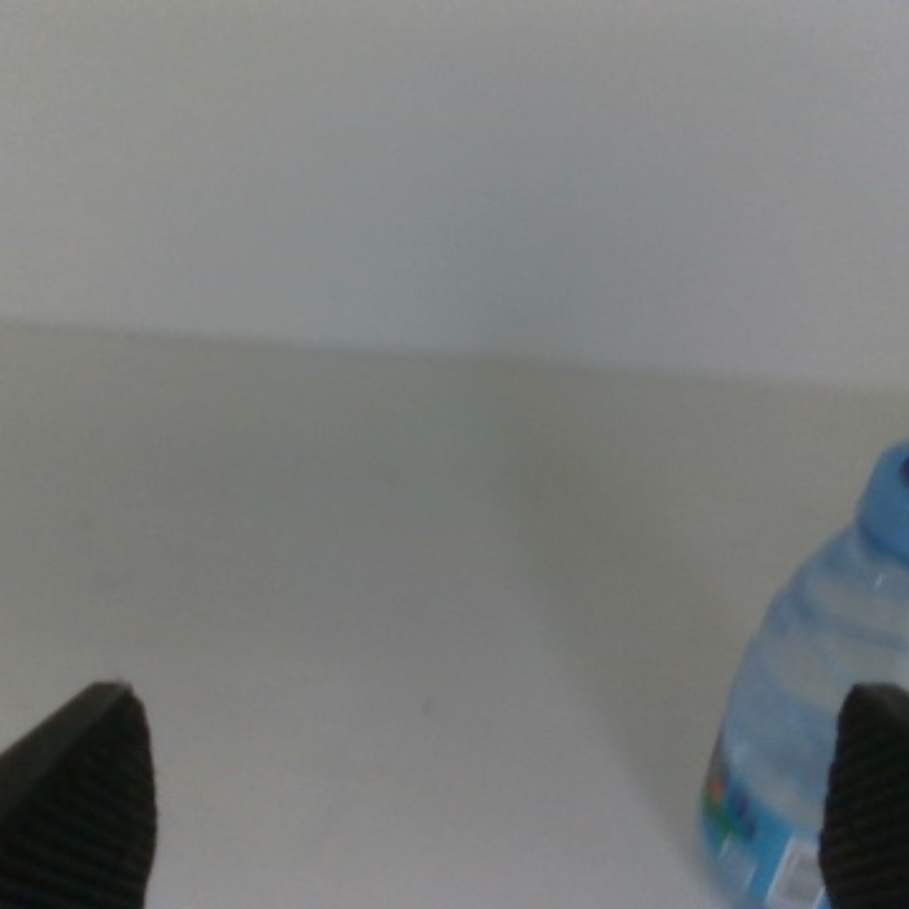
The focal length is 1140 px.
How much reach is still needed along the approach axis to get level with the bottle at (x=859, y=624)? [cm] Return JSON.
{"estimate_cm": 15.5}
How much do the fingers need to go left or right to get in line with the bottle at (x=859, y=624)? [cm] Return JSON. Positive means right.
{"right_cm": 9.9}
